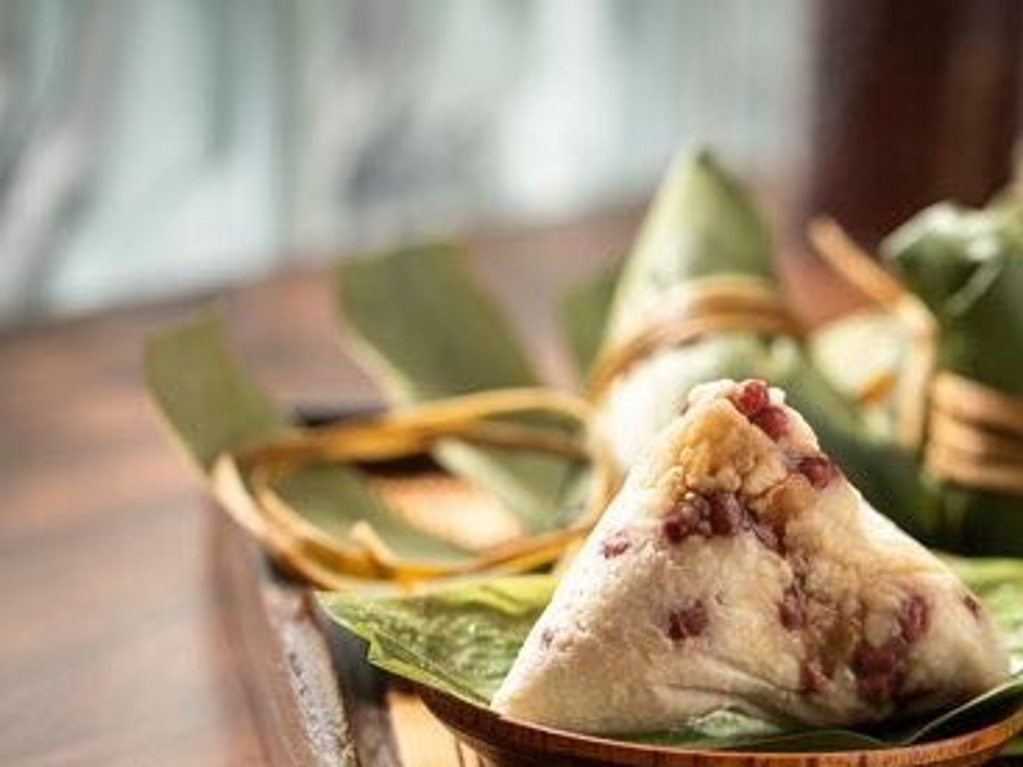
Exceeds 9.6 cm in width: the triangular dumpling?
No
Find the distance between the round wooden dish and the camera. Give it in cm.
49.5 cm
